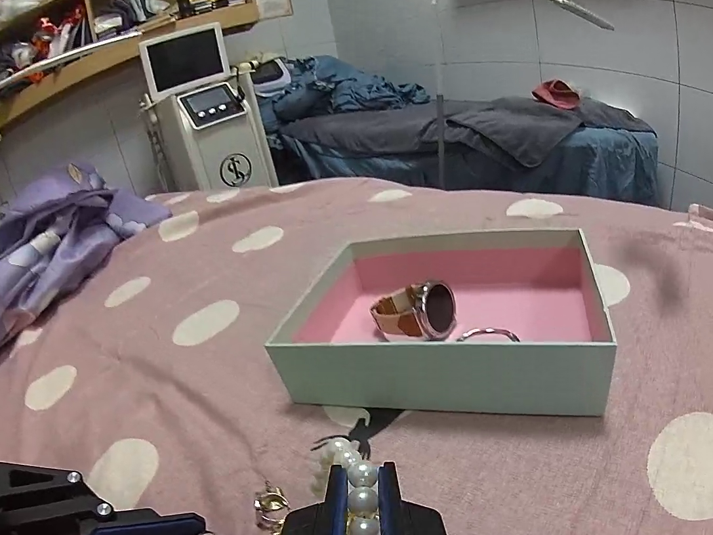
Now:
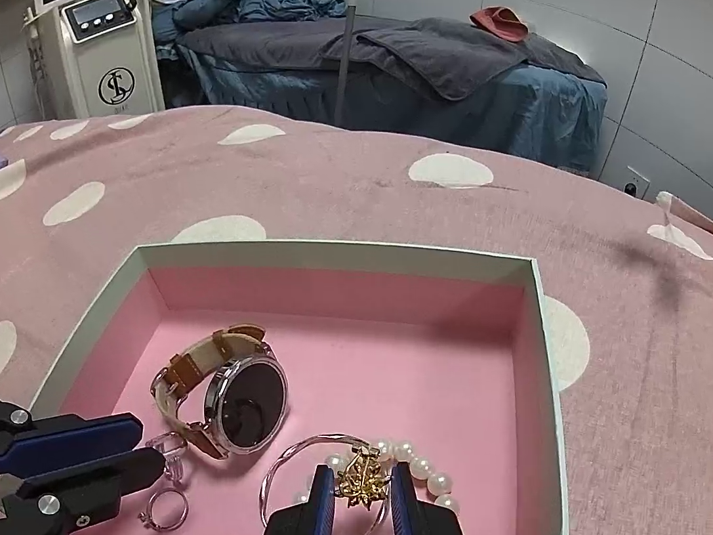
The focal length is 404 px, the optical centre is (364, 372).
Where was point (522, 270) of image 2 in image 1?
[575, 236]
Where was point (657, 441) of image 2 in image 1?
[679, 323]
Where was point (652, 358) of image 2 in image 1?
[672, 287]
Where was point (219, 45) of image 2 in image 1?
[322, 134]
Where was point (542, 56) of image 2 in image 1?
[596, 118]
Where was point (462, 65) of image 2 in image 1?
[532, 135]
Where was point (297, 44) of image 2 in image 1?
[394, 131]
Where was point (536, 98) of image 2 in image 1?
[596, 155]
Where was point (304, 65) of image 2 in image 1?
[405, 148]
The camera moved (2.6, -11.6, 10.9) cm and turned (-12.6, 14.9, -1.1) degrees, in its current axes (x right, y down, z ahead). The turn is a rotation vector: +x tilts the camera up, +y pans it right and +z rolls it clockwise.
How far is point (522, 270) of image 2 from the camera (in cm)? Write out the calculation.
Same point in image 1: (575, 236)
Lens distortion: too large to triangulate
Depth ≈ 15.8 cm
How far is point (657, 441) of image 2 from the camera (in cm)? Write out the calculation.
Same point in image 1: (679, 323)
Lens distortion: too large to triangulate
Depth ≈ 14.9 cm
